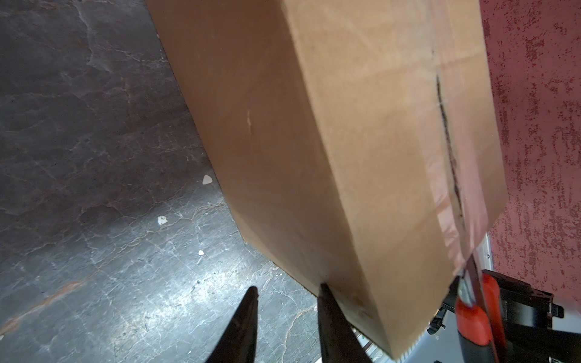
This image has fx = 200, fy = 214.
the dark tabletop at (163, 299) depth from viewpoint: 17.5 cm.
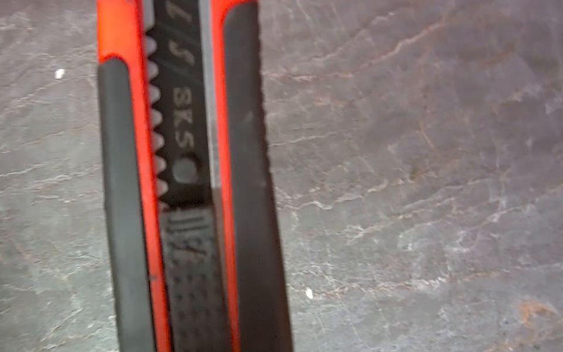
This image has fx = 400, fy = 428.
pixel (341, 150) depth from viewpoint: 28.0 cm.
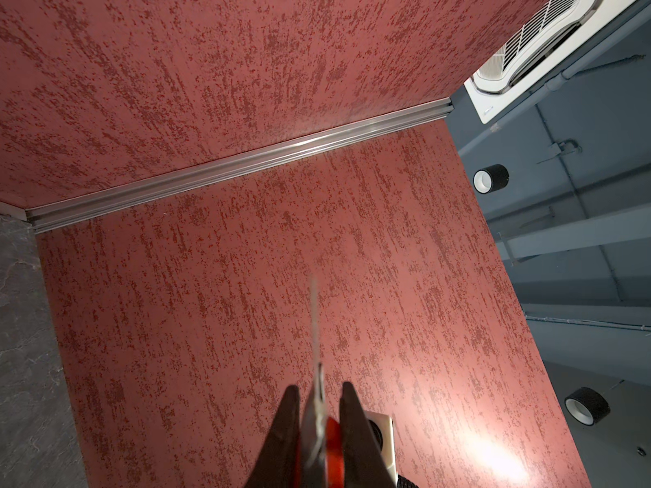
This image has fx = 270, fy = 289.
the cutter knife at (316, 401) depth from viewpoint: 8.1 cm.
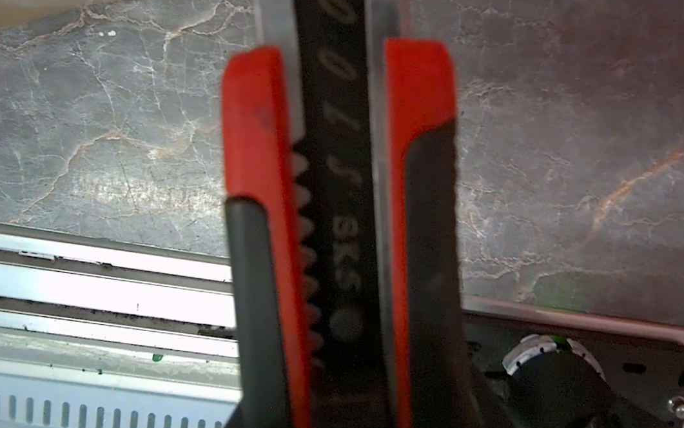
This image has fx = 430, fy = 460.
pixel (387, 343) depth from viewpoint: 6.4 cm.
